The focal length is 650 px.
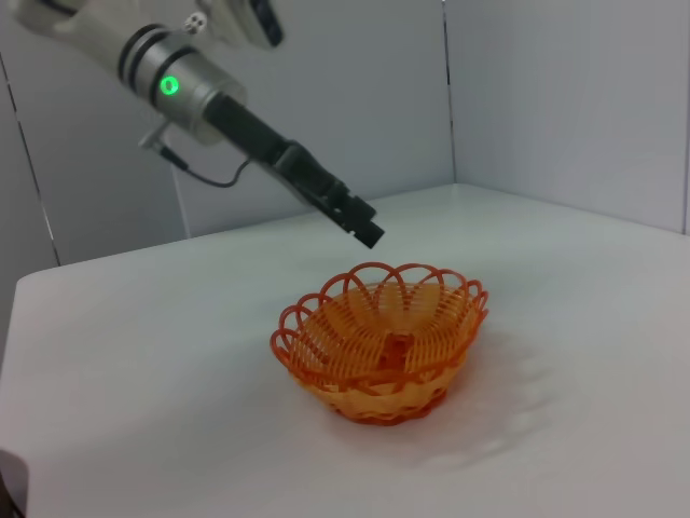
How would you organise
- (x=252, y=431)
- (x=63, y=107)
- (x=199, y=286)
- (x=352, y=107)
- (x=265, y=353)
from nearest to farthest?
(x=252, y=431) < (x=265, y=353) < (x=199, y=286) < (x=352, y=107) < (x=63, y=107)

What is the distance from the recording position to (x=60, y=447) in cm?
38.7

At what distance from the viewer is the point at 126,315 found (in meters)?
0.591

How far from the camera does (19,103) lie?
1.055 m

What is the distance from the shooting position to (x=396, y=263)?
2.101ft

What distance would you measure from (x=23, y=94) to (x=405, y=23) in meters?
0.624

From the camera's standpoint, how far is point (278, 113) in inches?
33.66

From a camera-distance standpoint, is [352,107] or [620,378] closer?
[620,378]

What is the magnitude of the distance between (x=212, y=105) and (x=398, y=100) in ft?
1.741

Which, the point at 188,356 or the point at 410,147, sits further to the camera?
the point at 410,147

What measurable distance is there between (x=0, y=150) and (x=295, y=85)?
21.34 inches

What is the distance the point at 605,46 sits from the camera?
0.653 meters

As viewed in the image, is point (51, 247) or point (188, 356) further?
point (51, 247)

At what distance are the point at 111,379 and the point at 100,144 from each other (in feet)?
2.446

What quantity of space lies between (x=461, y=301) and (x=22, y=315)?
0.428 metres

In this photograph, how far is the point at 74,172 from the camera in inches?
43.78

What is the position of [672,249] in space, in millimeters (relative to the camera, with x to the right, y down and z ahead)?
(284, -10, 585)

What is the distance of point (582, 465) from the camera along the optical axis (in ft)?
1.029

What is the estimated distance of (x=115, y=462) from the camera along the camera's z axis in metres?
0.365

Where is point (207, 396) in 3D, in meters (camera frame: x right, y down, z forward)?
(-0.094, 0.088, 0.425)

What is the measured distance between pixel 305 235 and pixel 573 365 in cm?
43.7

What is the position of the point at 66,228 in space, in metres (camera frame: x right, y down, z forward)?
(-0.493, -0.056, 1.137)

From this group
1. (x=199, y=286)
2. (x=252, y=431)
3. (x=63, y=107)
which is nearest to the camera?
(x=252, y=431)
